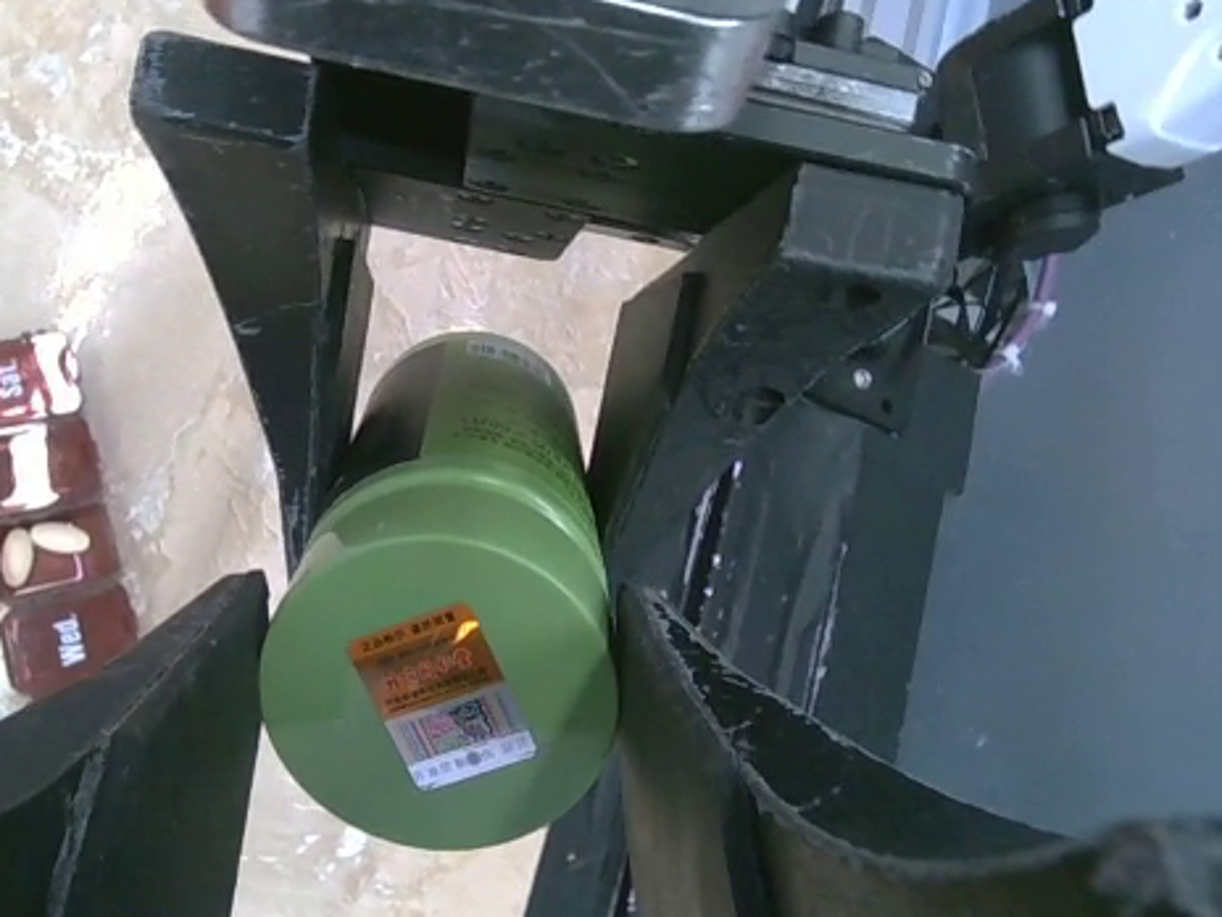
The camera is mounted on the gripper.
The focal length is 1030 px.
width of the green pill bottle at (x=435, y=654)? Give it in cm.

4.4 centimetres

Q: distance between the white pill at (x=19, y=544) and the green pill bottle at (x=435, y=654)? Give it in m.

0.238 metres

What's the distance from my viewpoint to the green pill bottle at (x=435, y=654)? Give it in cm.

13.7 centimetres

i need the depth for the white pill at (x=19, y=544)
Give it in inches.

12.8 inches

